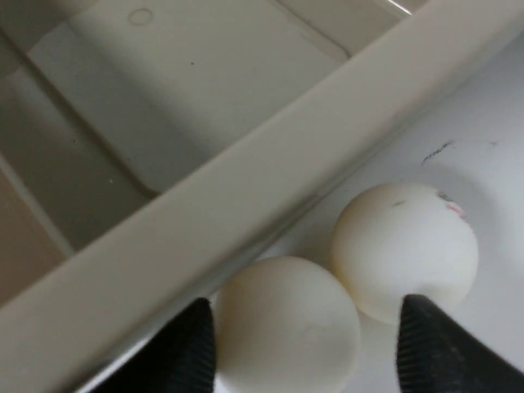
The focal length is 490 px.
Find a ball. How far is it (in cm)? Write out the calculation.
Pixel: (403, 247)
Edges: (334, 270), (472, 229)
Size in pixels = √((472 − 334)² + (270 − 229)²) = 144 px
Real size ≈ 3.8 cm
Depth = focal length × real size ÷ size in pixels = 490 × 3.8 ÷ 144 = 12.9 cm
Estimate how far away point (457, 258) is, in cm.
12.5
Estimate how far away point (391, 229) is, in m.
0.125
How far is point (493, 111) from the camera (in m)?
0.190
